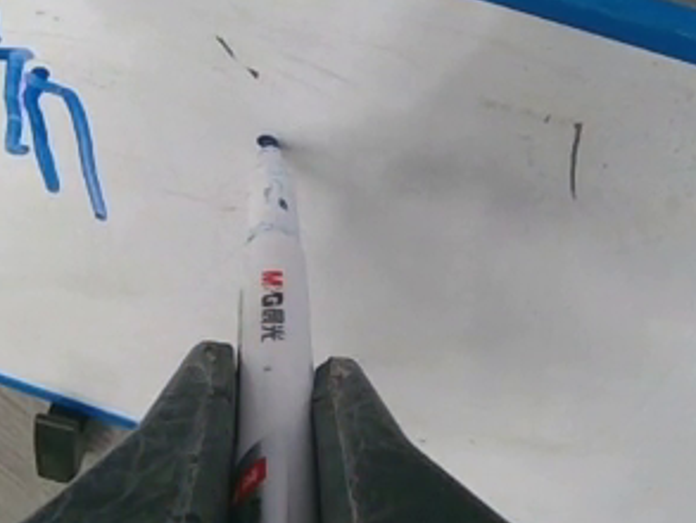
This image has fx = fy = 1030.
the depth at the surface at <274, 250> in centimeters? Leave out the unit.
15.1
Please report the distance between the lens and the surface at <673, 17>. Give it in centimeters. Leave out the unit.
14.2
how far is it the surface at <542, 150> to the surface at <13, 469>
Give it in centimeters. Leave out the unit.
24.7
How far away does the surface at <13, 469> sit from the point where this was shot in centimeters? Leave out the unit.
34.5
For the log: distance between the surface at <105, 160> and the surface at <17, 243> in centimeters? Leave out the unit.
5.4
